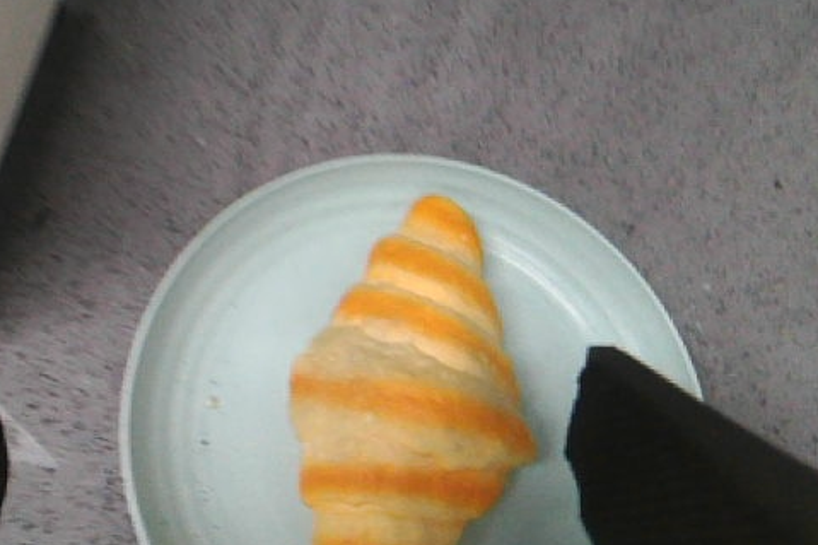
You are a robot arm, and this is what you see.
Someone sees this photo reflected in a mirror. Which half, right or left, should they look at to find the part of the pale plate seen at [210, 458]? -> Right
Starting from the middle of the photo, should the arm slide left or right to avoid the pale plate seen at [210, 458]? -> Right
